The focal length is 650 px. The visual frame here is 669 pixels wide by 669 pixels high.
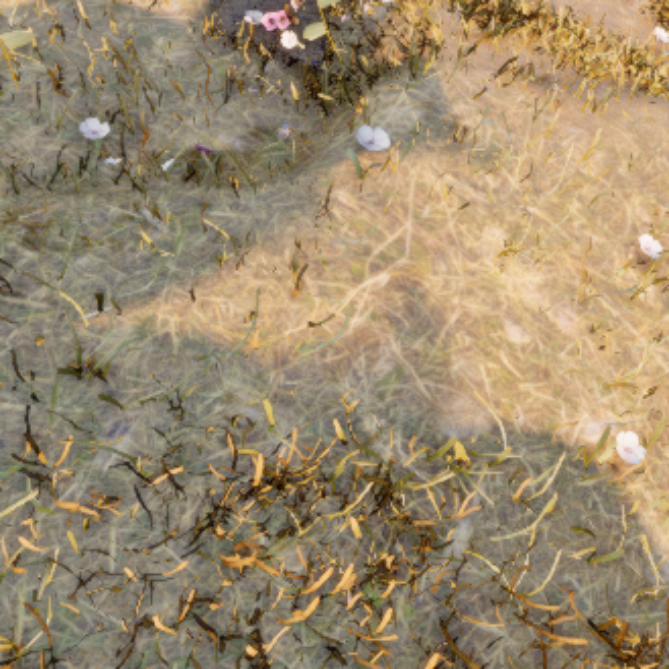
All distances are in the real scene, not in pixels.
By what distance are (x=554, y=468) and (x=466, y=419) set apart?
639mm

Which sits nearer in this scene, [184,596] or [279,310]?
[184,596]

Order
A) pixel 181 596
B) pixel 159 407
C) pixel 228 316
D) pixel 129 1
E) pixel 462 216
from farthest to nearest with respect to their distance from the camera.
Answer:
pixel 129 1
pixel 462 216
pixel 228 316
pixel 159 407
pixel 181 596

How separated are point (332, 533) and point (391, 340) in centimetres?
126

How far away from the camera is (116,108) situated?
6048mm

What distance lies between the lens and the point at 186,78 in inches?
249

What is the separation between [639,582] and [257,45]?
584 centimetres

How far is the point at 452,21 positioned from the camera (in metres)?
6.31

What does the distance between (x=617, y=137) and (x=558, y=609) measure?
4.37 metres

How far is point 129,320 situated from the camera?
405 cm

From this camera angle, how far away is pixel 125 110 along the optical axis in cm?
576

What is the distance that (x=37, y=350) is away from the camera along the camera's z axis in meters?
3.91

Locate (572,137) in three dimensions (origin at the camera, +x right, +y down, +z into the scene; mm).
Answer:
(2198, -1821, 5649)

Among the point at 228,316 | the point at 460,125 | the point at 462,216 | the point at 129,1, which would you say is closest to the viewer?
the point at 228,316

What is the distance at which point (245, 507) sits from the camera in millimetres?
3524

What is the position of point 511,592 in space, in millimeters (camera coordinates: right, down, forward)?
(994, 1415, 3609)

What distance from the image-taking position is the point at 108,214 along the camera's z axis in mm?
4332

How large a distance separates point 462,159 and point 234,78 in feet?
8.36

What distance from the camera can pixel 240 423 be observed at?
3.88m

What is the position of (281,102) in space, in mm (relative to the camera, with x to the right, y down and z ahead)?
(-499, -2326, 6445)

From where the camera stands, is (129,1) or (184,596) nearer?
(184,596)

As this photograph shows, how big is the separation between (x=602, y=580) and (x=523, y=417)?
1.05 meters

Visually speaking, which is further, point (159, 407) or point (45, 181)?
point (45, 181)
